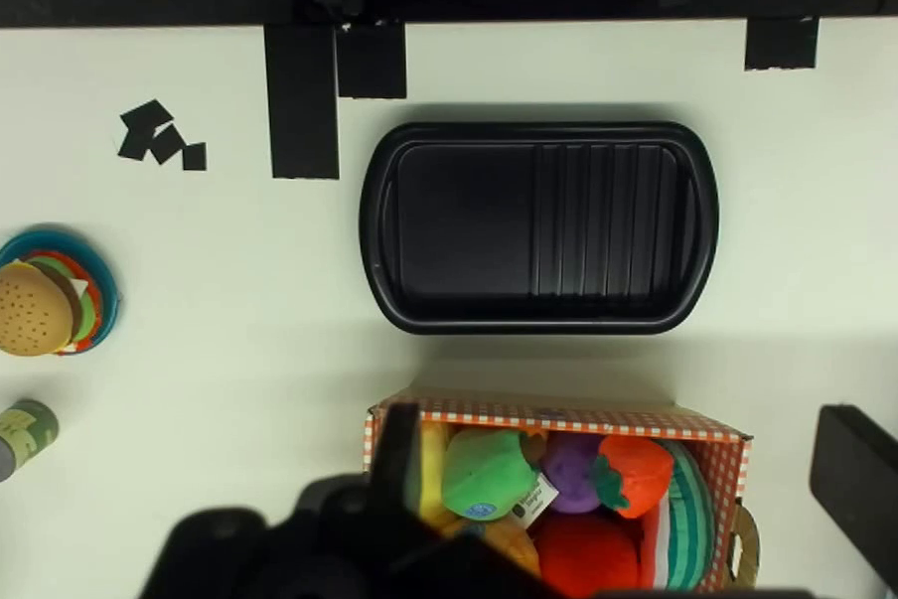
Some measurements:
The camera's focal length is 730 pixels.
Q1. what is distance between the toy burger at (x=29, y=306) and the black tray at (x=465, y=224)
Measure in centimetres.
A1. 31.4 centimetres

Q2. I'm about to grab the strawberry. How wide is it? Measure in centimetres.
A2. 5.0 centimetres

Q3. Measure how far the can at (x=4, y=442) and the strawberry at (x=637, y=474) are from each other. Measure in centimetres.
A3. 46.5 centimetres

